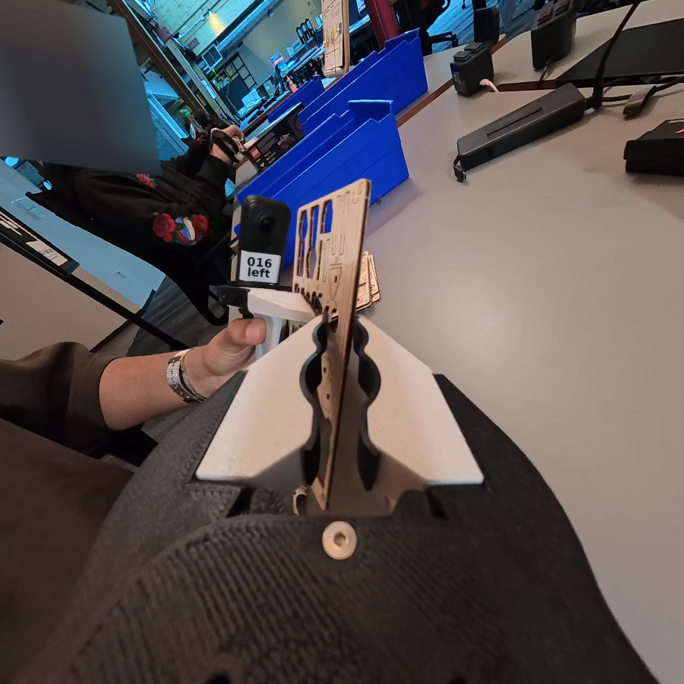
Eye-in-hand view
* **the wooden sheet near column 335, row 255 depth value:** 14.5 centimeters
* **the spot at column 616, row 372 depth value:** 16.8 centimeters
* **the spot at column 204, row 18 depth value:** 460.3 centimeters
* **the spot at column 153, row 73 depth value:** 465.7 centimeters
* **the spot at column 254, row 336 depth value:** 20.8 centimeters
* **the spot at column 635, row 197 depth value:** 22.9 centimeters
